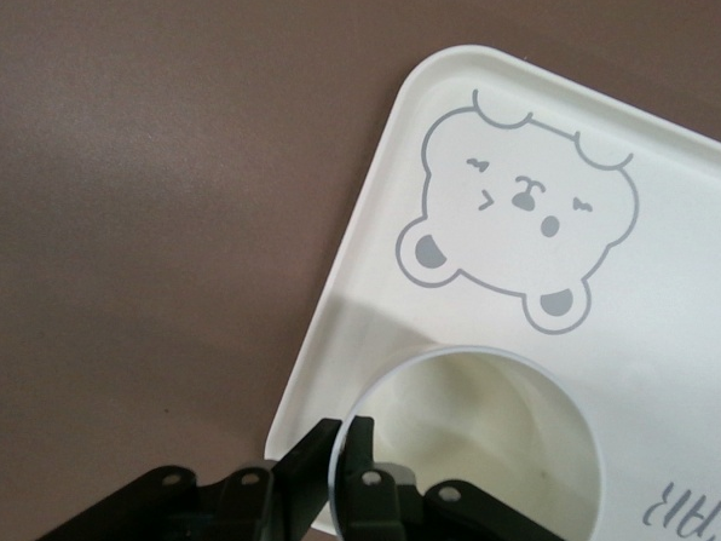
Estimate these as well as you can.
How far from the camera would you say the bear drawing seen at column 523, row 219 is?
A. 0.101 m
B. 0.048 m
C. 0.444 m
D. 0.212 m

D

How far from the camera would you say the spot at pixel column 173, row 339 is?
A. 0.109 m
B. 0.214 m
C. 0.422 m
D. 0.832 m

B

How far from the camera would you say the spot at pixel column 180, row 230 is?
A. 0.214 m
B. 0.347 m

A

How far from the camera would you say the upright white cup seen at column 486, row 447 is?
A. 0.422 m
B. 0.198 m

B

